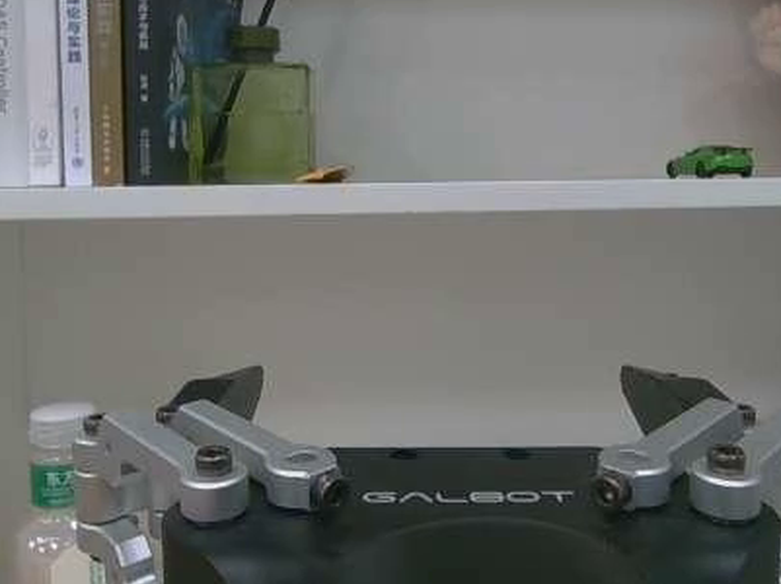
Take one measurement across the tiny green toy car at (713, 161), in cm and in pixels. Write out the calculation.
Real span ≈ 6.5 cm
Endpoints: (670, 161), (752, 161)
Apparent span = 752 - 670 = 82 px
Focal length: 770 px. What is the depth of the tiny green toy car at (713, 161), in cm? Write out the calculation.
Depth = focal length × real span / apparent span = 770 × 6.5 / 82 = 61.0 cm
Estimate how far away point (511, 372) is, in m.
0.721
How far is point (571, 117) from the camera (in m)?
0.717
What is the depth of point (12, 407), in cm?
64.2
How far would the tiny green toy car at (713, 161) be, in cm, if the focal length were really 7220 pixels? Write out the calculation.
Depth = focal length × real span / apparent span = 7220 × 6.5 / 82 = 572.3 cm
